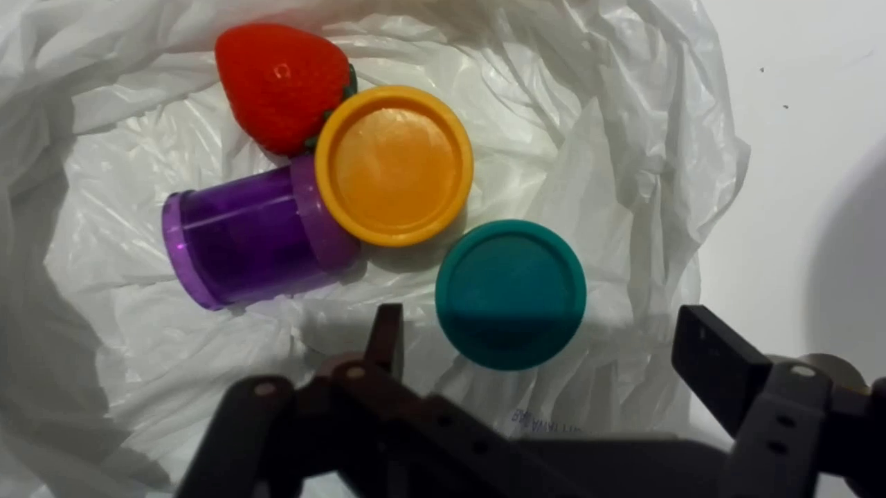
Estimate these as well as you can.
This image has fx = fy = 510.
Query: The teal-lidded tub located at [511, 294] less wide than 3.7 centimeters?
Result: No.
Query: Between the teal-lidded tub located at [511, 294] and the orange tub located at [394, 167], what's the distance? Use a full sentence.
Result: distance from the teal-lidded tub located at [511, 294] to the orange tub located at [394, 167] is roughly 5.8 centimeters
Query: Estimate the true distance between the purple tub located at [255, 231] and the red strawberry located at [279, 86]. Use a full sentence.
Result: Between the purple tub located at [255, 231] and the red strawberry, the distance is 5.0 centimeters.
